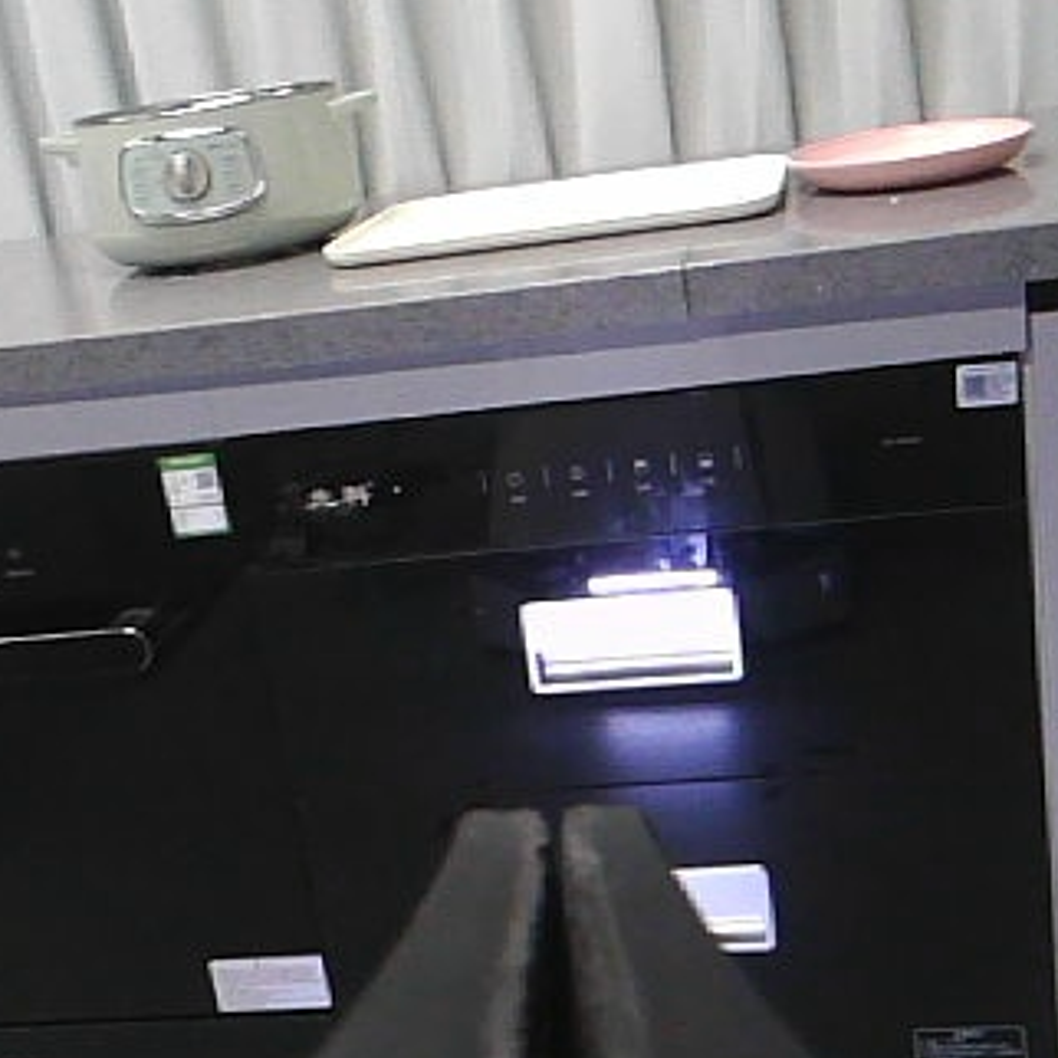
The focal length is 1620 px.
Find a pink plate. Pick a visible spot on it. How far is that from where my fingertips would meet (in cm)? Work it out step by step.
Where the fingertips would meet: at (555, 930), depth ~ 12.0 cm
Pink plate: at (931, 149), depth ~ 135.0 cm
Ahead = object depth - fingertip depth = 135.0 - 12.0 = 123.0 cm
Right of the fingertips ~ 31.2 cm
Down from the fingertips ~ -34.2 cm
Total distance = sqrt(ahead**2 + right**2 + down**2) = sqrt(123.0**2 + 31.2**2 + (-34.2)**2) = 131.4 cm
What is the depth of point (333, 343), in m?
1.169
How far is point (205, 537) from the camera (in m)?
1.252
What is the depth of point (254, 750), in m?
1.310
